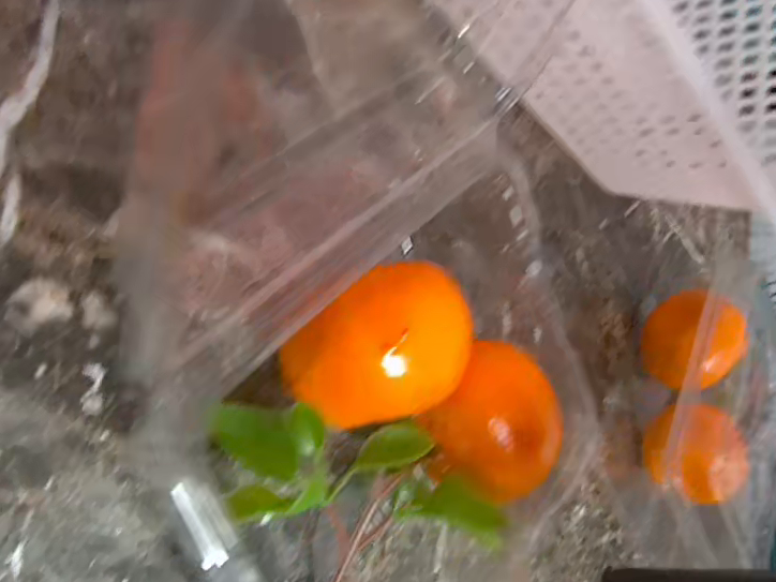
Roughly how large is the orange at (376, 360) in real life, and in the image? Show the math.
Actual size ≈ 5.7 cm
Endpoints: (316, 411), (460, 290)
Apparent size = sqrt((460 - 316)^2 + (411 - 290)^2) = 188 px
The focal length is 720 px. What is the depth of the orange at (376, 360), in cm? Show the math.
Distance from the camera = focal length * actual size / apparent size = 720 * 5.7 / 188 = 21.8 cm
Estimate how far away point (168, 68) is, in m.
0.22
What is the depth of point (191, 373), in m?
0.22
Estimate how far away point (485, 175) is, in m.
0.34
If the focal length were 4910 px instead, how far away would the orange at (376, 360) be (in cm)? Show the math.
Distance from the camera = focal length * actual size / apparent size = 4910 * 5.7 / 188 = 148.9 cm
